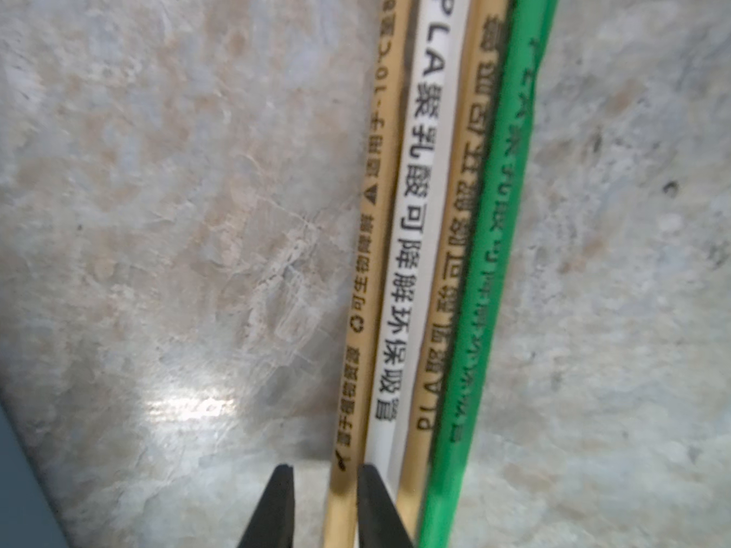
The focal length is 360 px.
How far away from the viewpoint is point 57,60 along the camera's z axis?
7.8cm

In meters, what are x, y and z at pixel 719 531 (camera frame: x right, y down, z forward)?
(0.108, 0.074, 0.119)

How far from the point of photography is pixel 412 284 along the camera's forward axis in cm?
8.7

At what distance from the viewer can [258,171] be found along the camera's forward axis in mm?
87

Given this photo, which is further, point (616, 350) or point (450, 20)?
point (616, 350)

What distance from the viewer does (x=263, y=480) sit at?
0.345 ft

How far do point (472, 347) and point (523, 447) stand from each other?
3.9 centimetres

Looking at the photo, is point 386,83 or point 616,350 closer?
point 386,83

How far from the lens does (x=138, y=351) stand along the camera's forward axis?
9.4cm

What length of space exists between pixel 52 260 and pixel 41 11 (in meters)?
0.053

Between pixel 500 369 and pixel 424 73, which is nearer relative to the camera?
pixel 424 73

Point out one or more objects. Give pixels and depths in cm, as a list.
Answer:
- white straw (420, 206): 8.3 cm
- green straw (506, 233): 8.9 cm
- tan straw (369, 233): 8.5 cm

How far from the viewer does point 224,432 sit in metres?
0.101

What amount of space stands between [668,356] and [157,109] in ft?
0.471

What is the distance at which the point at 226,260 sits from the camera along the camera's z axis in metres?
0.090

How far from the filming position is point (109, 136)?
0.082 m

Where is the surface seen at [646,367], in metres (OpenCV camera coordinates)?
(0.076, 0.024, 0.105)
